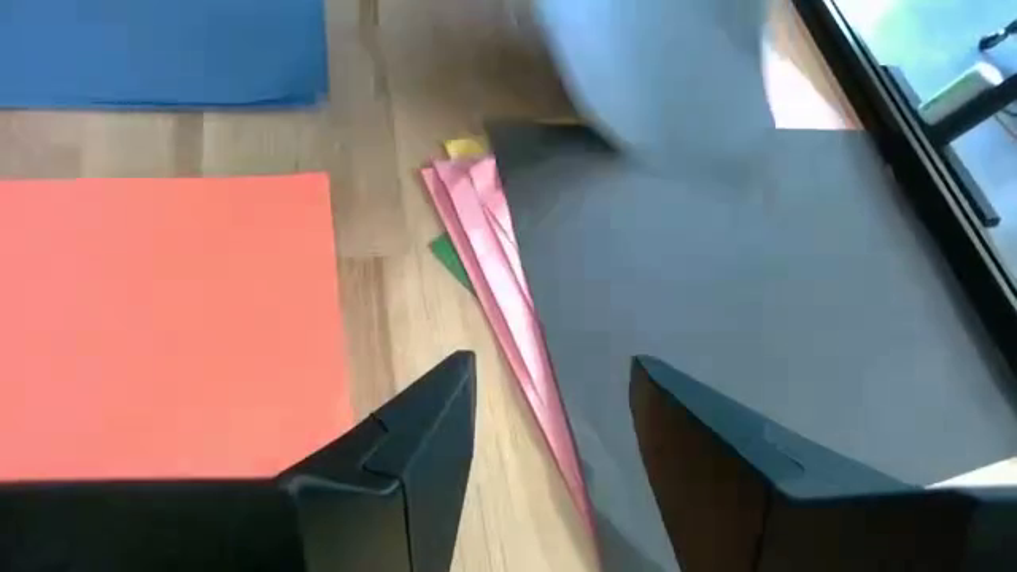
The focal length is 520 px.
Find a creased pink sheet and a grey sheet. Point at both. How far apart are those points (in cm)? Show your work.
Creased pink sheet: at (471, 223), depth ≈ 25.5 cm
Grey sheet: at (768, 278), depth ≈ 29.7 cm
Offset in the image plane ≈ 17.1 cm
Depth offset = 29.7 − 25.5 = 4.2 cm
Straight-line distance = √(offset in the image plane² + depth offset²) = √(17.1² + 4.2²) = 17.6 cm
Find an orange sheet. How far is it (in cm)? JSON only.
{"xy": [175, 375], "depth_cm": 19.2}
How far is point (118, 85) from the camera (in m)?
0.234
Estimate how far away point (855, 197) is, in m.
0.349
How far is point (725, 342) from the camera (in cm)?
27.1
